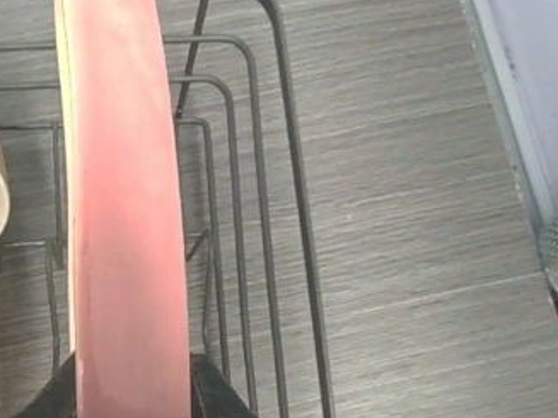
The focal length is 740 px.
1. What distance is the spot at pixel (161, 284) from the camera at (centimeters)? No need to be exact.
~10 cm
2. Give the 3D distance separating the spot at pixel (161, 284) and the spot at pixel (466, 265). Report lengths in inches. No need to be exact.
~13 in
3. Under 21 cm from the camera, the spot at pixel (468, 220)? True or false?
False
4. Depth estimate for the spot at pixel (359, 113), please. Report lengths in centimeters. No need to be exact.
~42 cm
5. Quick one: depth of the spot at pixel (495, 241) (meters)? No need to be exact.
~0.42 m
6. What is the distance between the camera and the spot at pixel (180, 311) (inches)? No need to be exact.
~4 in
